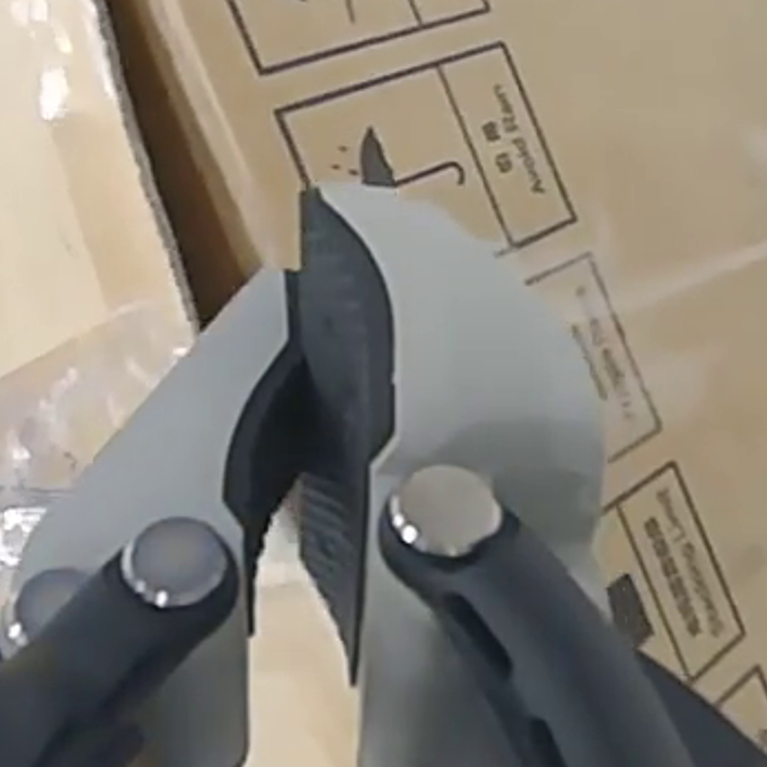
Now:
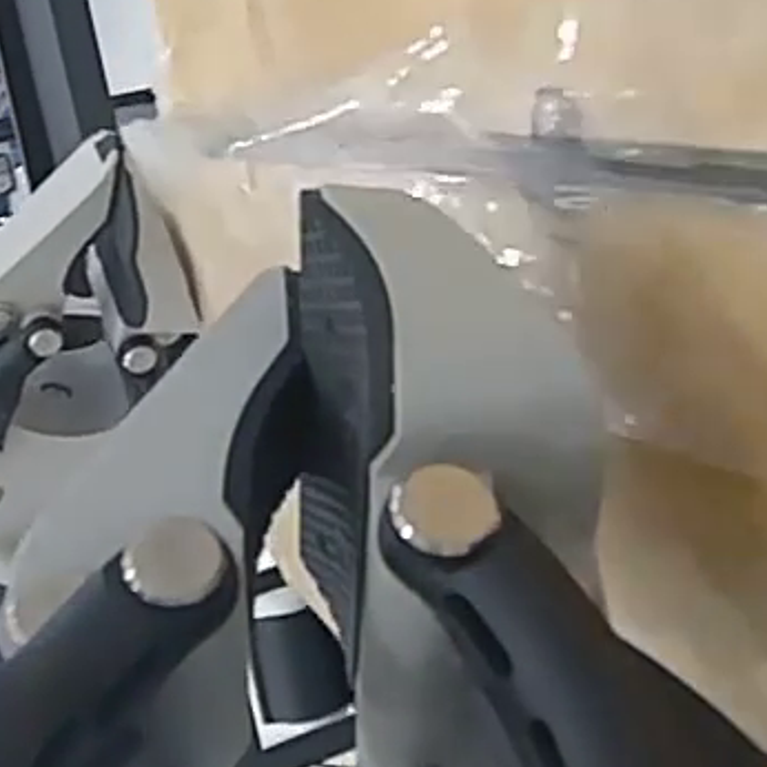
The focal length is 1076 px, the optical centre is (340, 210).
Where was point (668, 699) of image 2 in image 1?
on the gripper
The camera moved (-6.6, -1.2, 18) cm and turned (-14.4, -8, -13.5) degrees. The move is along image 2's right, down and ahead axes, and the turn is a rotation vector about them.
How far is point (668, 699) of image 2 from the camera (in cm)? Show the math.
In image 1: it moves with the camera, so can't triangulate
Estimated depth ≈ 7.3 cm
